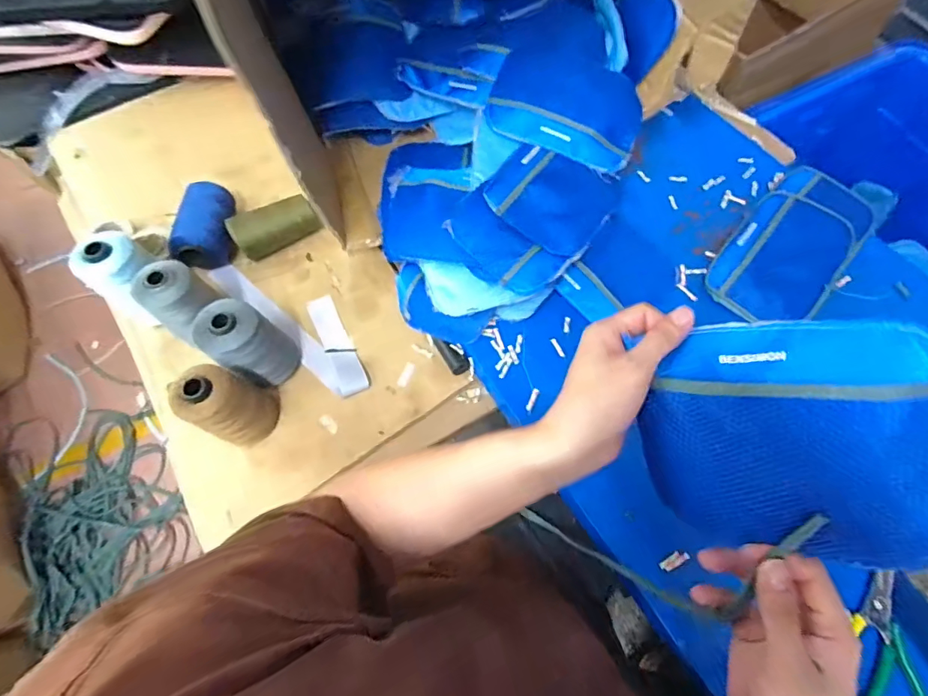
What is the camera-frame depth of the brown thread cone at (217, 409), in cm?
48.8
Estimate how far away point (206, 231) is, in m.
0.58
